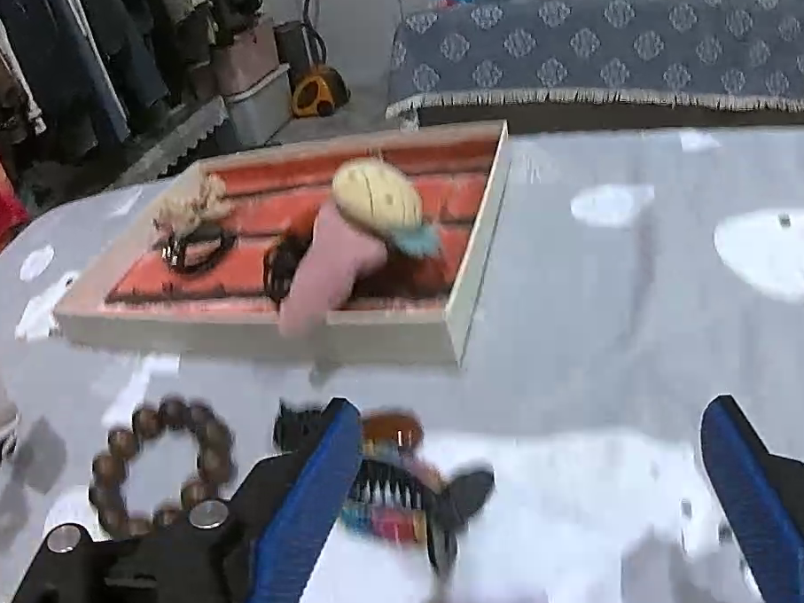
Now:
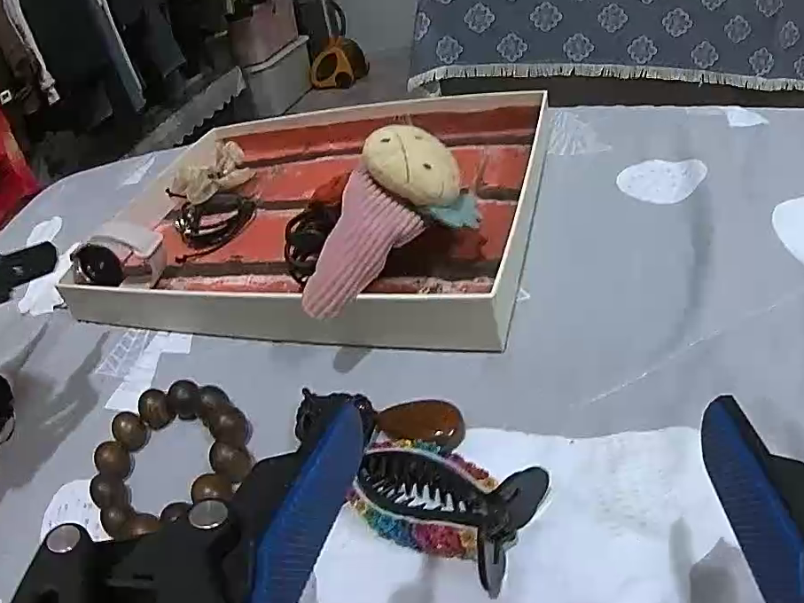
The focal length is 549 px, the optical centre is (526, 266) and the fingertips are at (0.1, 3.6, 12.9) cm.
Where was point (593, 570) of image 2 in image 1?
[533, 556]
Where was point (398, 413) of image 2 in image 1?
[369, 421]
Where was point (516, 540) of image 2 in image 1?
[466, 532]
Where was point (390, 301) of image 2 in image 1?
[357, 323]
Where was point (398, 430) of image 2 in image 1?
[369, 436]
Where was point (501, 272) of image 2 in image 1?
[455, 294]
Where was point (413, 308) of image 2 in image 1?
[378, 328]
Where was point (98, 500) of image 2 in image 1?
[96, 505]
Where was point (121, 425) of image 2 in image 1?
[117, 438]
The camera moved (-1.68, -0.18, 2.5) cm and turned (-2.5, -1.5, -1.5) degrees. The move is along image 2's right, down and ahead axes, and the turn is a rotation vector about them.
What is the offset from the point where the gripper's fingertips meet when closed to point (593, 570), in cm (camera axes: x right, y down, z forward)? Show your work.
Match in image 1: (533, 556)
Lens distortion: too large to triangulate
Estimated depth ≈ 16.1 cm
Right of the camera ≈ 2.2 cm
Down from the camera ≈ 10.1 cm
From the fingertips = (right, down, depth) - fingertips = (2.2, 10.1, 16.1) - (0.1, 3.6, 12.9) = (2.1, 6.5, 3.2) cm
Is that point where the fingertips would close? no
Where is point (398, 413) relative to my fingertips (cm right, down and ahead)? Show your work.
Match in image 1: (369, 421)
Lens distortion: too large to triangulate
Estimated depth ≈ 21.8 cm
Right of the camera ≈ -5.3 cm
Down from the camera ≈ 6.1 cm
From the fingertips = (right, down, depth) - fingertips = (-5.3, 6.1, 21.8) - (0.1, 3.6, 12.9) = (-5.4, 2.5, 8.9) cm
Is that point where the fingertips would close? no
